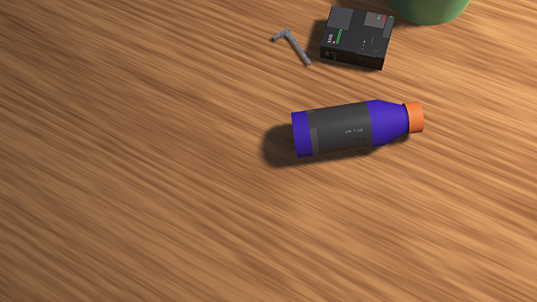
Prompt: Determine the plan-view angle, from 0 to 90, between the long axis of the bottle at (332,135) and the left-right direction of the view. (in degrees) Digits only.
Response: 7

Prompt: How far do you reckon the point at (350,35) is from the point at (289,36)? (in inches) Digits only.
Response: 2.7

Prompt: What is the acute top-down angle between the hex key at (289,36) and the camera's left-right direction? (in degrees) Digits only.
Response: 59

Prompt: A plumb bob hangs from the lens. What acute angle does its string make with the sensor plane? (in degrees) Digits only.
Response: 73

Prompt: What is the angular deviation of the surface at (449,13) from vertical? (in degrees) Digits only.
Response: 3

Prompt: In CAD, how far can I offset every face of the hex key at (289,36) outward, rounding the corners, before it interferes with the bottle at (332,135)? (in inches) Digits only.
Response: 2.4

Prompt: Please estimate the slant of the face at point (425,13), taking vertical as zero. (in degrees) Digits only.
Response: 2

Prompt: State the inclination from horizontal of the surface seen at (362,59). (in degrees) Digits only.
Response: 89

